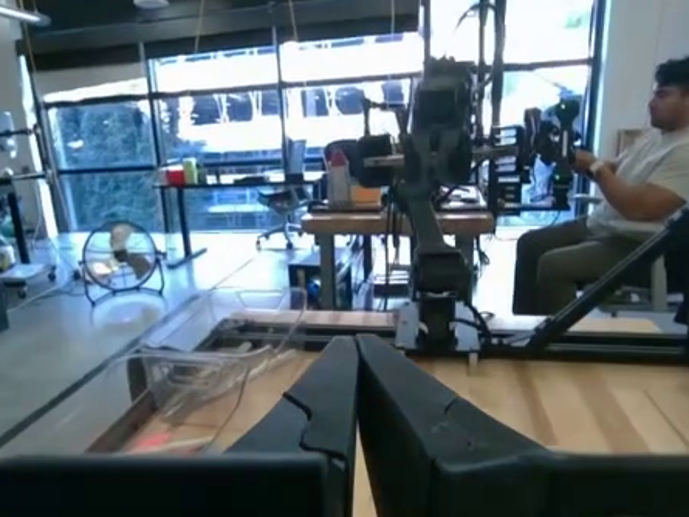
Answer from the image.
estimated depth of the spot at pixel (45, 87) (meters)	5.1
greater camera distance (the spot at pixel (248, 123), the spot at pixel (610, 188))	spot at pixel (248, 123)
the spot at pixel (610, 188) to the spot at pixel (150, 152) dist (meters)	4.5
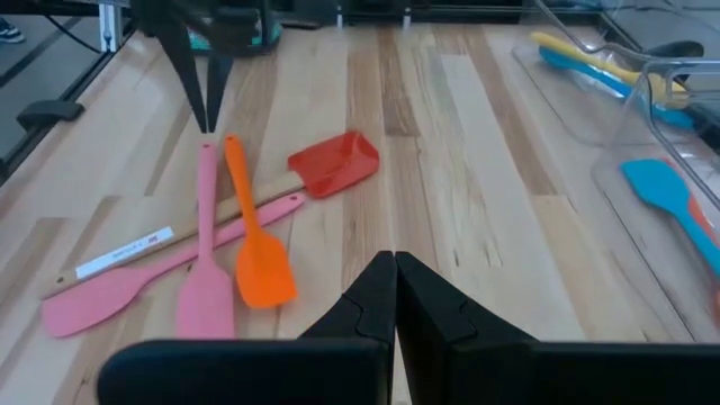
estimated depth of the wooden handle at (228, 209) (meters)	0.3
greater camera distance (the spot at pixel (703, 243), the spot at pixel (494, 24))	spot at pixel (494, 24)
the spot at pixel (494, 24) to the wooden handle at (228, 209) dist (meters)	0.5
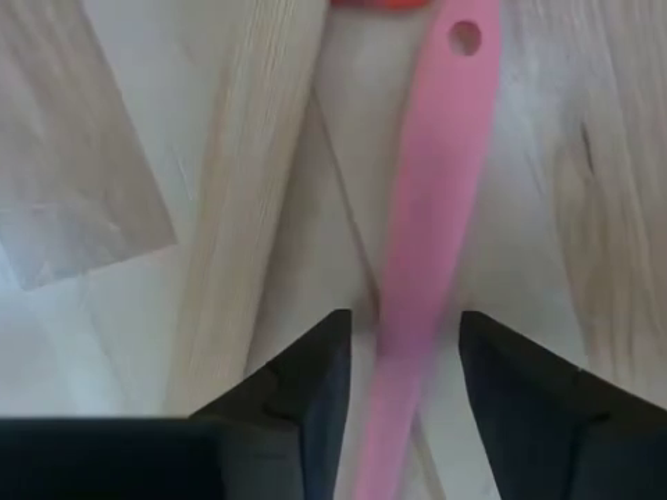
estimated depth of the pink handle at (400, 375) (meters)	0.1
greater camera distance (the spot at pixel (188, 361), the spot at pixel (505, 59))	spot at pixel (188, 361)
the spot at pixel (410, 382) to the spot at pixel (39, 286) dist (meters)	0.1
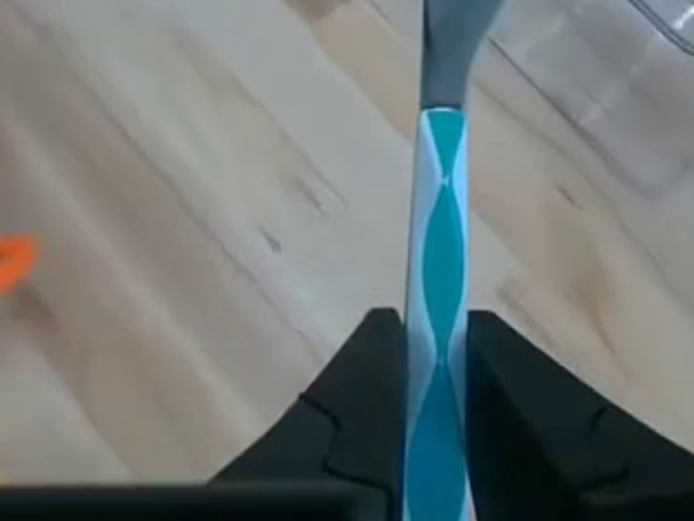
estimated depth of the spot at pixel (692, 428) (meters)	0.3
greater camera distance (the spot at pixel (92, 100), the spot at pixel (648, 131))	spot at pixel (648, 131)
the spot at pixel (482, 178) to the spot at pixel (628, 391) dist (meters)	0.1
